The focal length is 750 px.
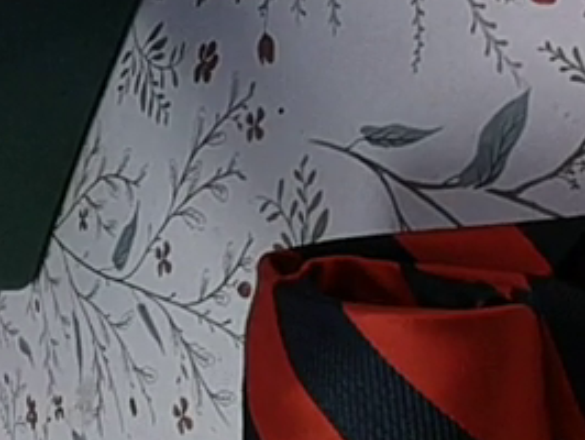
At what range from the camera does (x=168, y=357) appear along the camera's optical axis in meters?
0.29

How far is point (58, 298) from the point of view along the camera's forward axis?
389 mm

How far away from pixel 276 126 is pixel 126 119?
116 mm

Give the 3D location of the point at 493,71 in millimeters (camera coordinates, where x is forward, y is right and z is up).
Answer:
(178, 50, 36)

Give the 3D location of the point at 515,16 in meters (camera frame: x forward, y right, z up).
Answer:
(0.173, 0.054, 0.049)

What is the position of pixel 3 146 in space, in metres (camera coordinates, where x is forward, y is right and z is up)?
(0.347, -0.141, 0.033)

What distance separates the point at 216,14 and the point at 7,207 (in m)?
0.17

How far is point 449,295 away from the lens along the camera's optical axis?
0.15 meters

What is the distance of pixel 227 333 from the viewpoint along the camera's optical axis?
260mm

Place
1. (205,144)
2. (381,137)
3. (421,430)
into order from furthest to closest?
(205,144) → (381,137) → (421,430)

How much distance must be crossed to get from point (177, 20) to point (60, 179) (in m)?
0.12

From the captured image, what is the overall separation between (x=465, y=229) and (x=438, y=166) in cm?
2.2

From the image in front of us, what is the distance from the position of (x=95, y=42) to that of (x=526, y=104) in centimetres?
23.2

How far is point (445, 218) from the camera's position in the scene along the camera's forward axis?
0.19 metres

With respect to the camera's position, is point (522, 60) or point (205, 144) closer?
point (522, 60)

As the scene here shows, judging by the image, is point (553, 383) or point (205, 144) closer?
point (553, 383)

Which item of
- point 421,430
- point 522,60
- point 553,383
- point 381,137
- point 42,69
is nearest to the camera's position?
point 421,430

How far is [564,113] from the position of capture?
16.1 cm

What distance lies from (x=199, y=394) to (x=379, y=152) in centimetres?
12.2

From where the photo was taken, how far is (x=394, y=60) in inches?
8.07

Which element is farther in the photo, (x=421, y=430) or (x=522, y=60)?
(x=522, y=60)

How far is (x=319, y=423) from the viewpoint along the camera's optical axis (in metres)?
0.14

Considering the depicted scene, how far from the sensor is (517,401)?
0.399 feet
